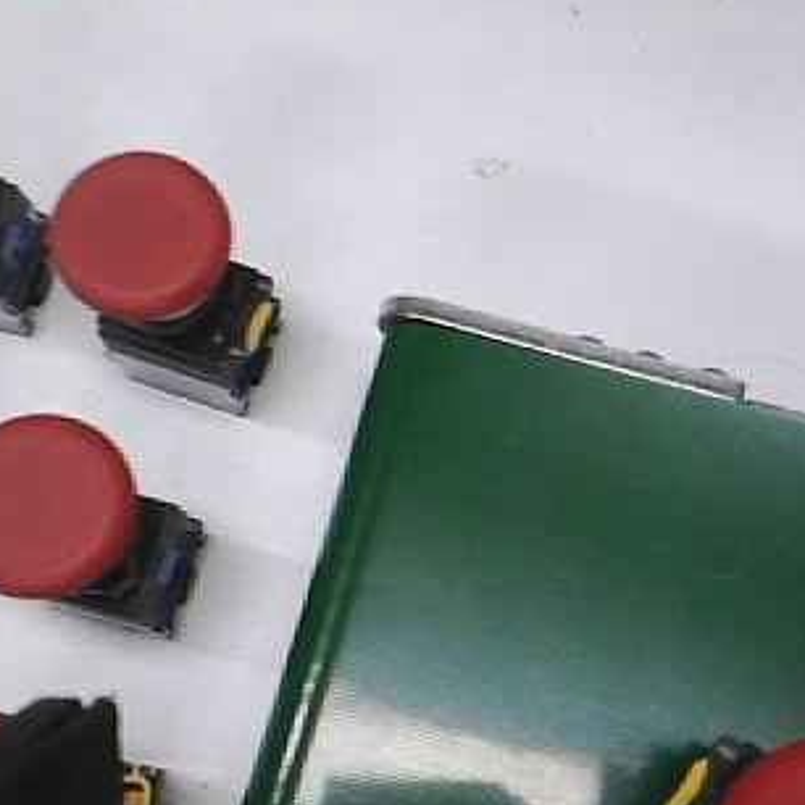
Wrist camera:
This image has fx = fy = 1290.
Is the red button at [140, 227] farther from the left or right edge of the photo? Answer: right
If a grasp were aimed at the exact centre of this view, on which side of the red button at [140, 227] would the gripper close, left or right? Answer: right
